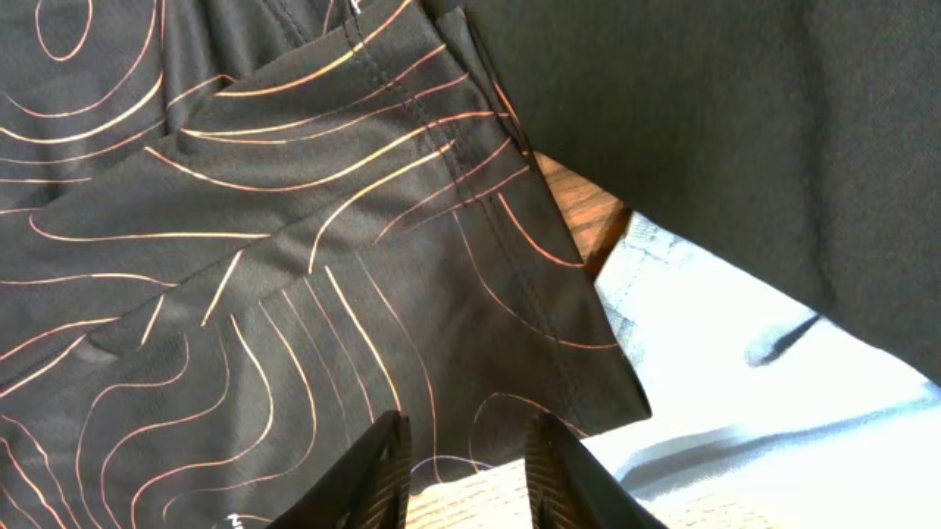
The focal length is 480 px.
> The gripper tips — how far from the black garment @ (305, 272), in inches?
I'd put it at 3.3 in.
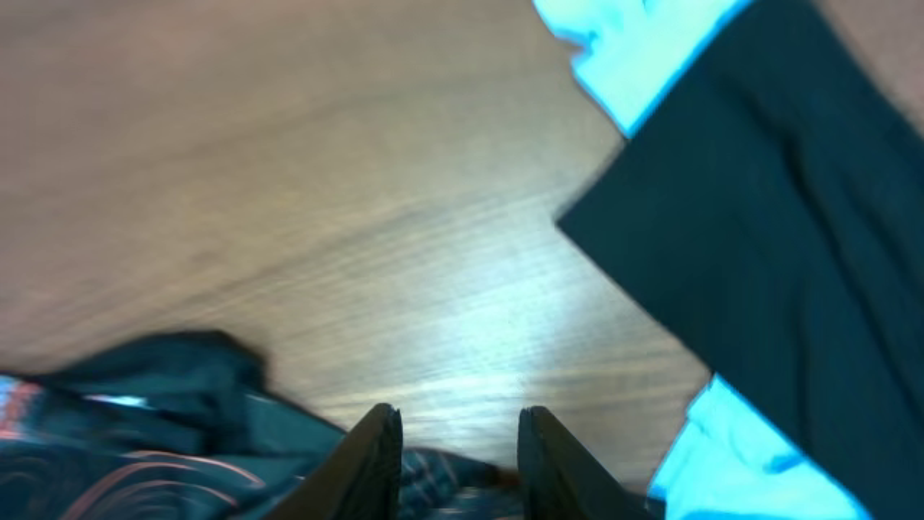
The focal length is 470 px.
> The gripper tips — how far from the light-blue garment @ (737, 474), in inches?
I'd put it at 10.0 in.
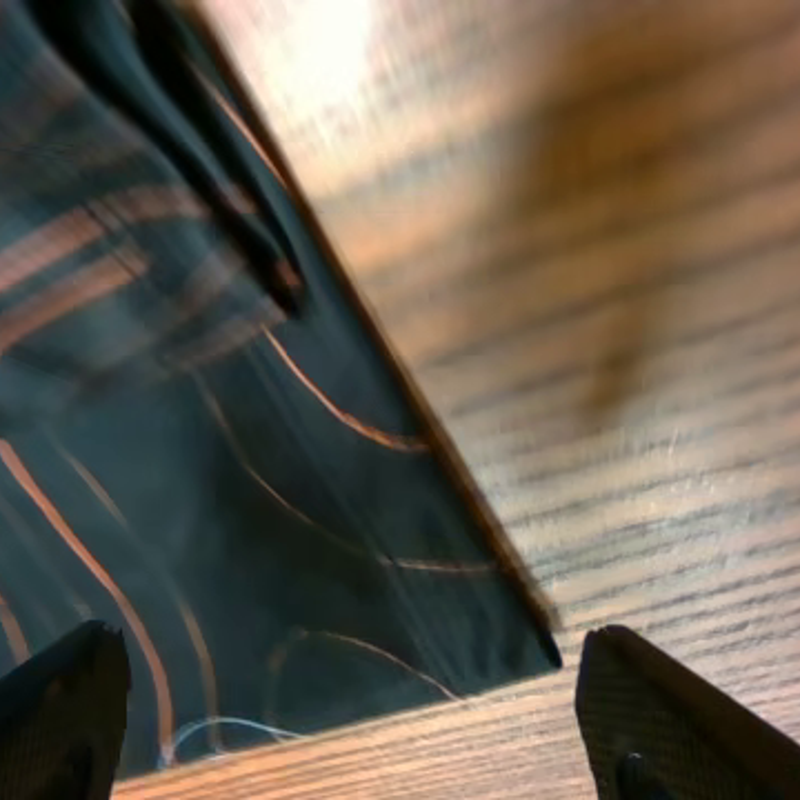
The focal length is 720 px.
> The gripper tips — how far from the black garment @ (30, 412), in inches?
I'd put it at 2.9 in.
